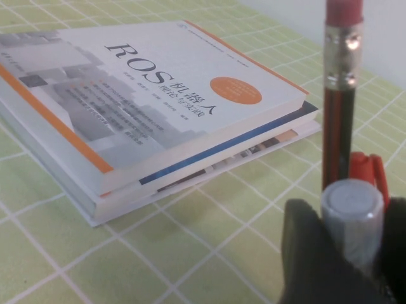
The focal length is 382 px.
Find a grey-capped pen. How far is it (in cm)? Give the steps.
Location: (353, 212)
Edge pixels: (326, 228), (382, 228)
Size in pixels = 382 - 326 = 56 px
Actual size ≈ 1.3 cm
Distance from the camera = focal length · actual size / size in pixels = 382 · 1.3 / 56 = 8.9 cm
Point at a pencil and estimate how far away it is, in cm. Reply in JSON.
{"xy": [340, 95], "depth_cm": 9.1}
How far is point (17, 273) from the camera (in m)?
0.202
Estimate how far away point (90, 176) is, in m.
0.235
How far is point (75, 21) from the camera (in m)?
0.483
